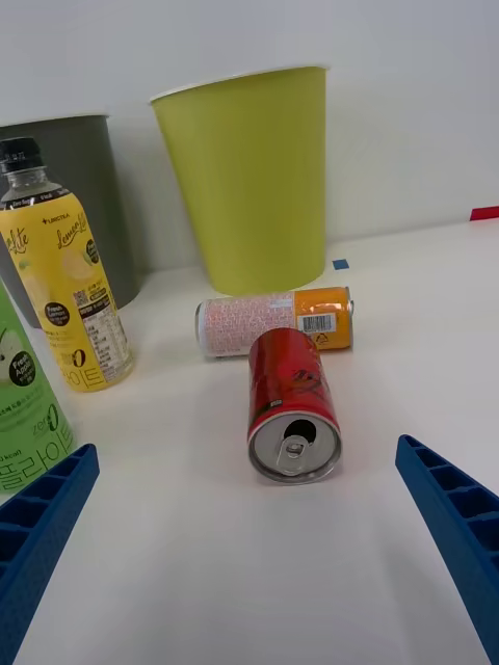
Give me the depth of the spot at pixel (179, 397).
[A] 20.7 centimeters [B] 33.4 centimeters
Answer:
[B]
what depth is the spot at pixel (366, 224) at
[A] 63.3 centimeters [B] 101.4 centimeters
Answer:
[A]
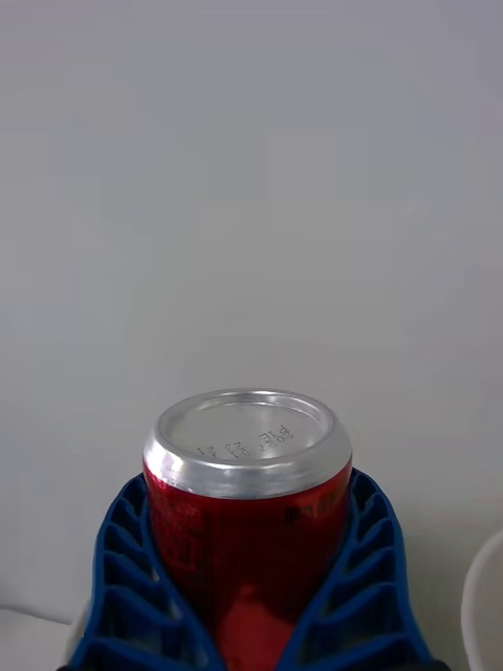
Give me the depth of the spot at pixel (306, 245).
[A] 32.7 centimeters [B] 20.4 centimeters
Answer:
[A]
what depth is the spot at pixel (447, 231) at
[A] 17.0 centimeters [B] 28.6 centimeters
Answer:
[B]
